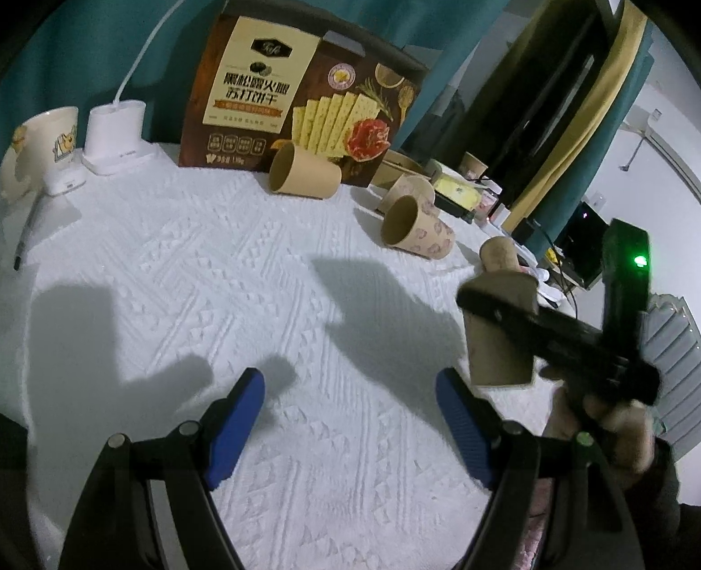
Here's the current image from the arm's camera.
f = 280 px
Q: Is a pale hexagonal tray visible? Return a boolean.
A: False
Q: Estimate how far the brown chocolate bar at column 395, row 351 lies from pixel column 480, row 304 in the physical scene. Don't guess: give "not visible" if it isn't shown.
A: not visible
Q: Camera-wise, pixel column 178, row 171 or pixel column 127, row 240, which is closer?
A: Pixel column 127, row 240
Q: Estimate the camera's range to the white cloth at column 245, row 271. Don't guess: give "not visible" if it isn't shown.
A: 22.3 centimeters
